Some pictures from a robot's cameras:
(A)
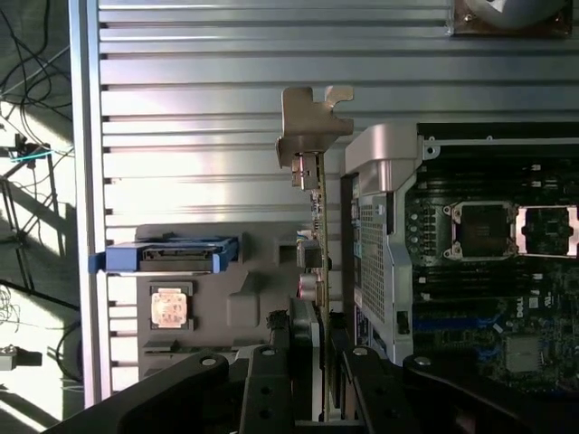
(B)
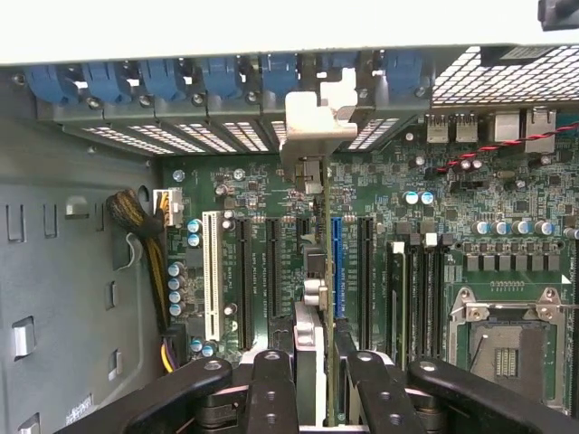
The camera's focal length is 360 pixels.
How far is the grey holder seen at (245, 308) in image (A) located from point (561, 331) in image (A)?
421mm.
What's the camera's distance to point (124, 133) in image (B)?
160mm.
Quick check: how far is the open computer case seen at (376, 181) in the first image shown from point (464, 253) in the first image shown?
203mm.
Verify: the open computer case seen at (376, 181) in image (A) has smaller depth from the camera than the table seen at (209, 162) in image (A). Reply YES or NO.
YES.
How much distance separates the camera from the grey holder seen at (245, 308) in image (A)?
321mm.
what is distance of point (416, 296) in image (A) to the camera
448mm.
